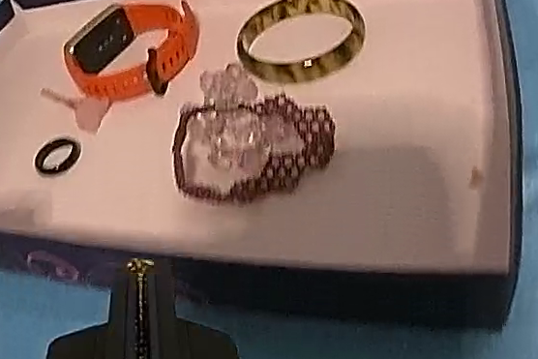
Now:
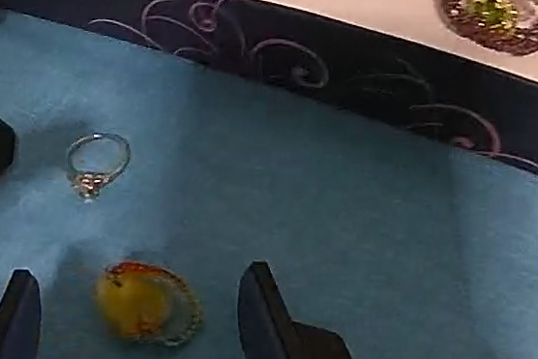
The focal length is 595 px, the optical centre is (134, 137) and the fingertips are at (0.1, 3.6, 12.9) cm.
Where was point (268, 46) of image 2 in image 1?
[35, 258]
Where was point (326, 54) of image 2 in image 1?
[71, 259]
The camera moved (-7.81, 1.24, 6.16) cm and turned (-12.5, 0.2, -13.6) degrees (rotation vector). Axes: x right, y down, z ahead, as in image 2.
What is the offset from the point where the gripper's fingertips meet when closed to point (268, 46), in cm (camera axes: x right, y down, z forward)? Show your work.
Match in image 1: (35, 258)
Lens distortion: small
With the camera's turn undone = (35, 258) rotated by (12.5, -0.2, 13.6) degrees = (24, 101)
Parallax in x = 24 - 268 = -244 px
Pixels from centre = 24 - 134 = -110 px
Depth = (focal length × move right - pixels from centre × move ahead) / parallax = (595 × (-7.81) - (-110) × 6.16) / (-244) = (-4646.95 - (-677.6)) / (-244) = -3969.35 / (-244) = 16.3 cm
Right of the camera ≈ 3.8 cm
Down from the camera ≈ -2.6 cm
Offset = (right, down, depth) - fingertips = (3.8, -2.6, 16.3) - (0.1, 3.6, 12.9) = (3.7, -6.2, 3.4) cm
Would the fingertips close on that exact spot? no
